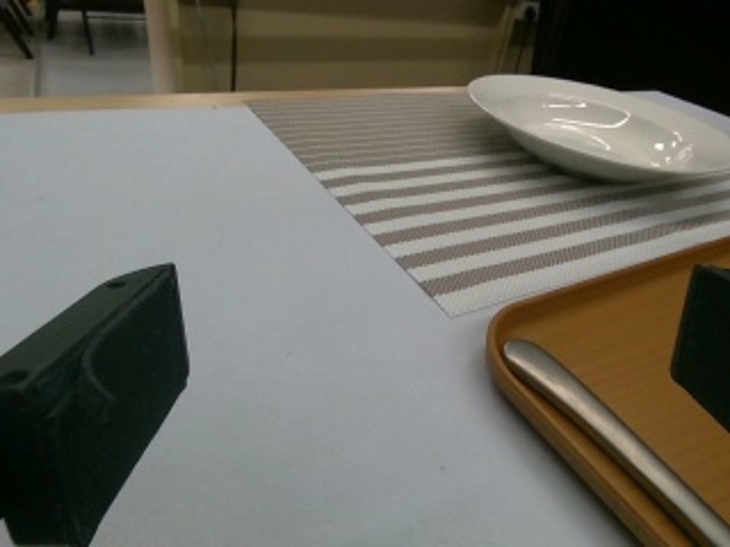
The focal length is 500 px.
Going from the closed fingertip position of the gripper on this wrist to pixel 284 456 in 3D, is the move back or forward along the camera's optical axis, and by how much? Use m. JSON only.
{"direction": "forward", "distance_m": 0.043}

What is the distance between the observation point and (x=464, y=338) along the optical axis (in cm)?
20.9

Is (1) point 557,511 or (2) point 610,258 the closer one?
(1) point 557,511

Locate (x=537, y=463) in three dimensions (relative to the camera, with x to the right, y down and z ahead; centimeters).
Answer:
(5.7, 6.3, 16.2)

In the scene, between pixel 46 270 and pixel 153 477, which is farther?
pixel 46 270

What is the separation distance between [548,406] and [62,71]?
3.103 meters

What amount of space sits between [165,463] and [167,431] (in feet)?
0.038

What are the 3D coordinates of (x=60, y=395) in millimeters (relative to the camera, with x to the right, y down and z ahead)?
(-36, 14, 59)

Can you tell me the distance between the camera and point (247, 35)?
4.656ft

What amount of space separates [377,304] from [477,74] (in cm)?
191.8

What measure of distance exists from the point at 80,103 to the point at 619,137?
0.465 m

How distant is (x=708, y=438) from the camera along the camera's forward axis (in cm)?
17.6

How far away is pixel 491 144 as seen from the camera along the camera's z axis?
1.342 feet

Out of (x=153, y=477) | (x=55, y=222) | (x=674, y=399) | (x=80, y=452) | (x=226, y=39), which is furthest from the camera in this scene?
(x=226, y=39)

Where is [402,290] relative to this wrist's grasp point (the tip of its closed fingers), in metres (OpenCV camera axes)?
(0.005, 0.006, 0.120)

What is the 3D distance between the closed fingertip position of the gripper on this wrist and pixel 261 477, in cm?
8.2

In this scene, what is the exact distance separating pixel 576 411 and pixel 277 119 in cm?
31.8

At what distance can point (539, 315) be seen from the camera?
0.216m

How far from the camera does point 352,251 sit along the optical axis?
9.97 inches

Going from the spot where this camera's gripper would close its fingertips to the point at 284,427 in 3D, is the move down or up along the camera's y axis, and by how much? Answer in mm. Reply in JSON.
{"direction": "down", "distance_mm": 49}

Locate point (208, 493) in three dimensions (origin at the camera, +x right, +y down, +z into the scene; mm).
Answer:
(-45, 63, 142)

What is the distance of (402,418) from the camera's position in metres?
0.171

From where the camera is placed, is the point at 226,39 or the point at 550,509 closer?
the point at 550,509

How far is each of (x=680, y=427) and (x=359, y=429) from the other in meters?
0.119

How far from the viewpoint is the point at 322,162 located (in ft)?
1.107

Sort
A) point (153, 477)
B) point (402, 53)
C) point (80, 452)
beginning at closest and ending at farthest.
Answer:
point (80, 452)
point (153, 477)
point (402, 53)

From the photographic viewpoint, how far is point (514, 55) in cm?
185.2
